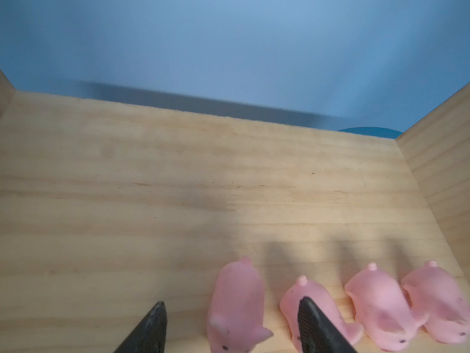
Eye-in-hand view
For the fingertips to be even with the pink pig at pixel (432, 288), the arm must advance 1.3 inches.
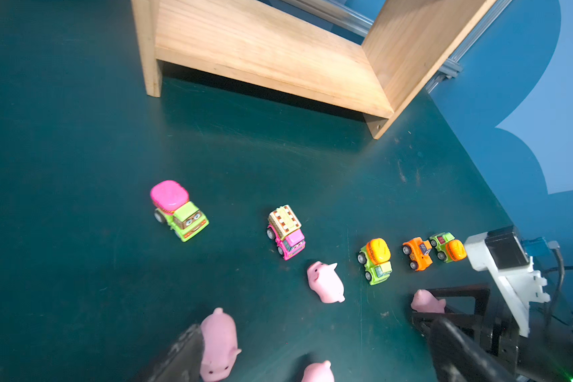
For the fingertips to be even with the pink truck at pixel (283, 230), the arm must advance 5.6 inches.
